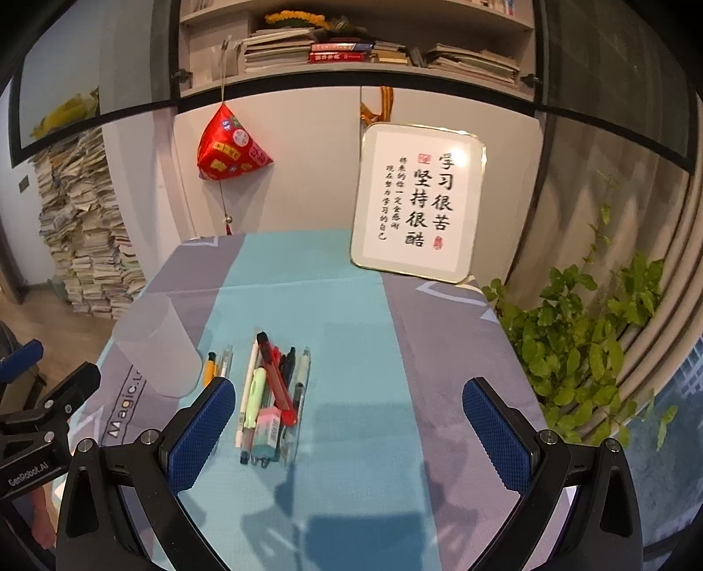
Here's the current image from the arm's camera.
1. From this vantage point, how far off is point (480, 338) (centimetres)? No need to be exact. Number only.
32
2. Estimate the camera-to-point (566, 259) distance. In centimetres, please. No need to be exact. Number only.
59
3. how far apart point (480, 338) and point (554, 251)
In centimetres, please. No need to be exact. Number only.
61
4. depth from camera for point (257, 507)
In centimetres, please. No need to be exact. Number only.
17
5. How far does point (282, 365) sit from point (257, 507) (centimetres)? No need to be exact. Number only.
15
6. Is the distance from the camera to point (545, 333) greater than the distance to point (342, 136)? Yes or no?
No
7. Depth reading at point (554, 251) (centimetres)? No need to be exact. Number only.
65
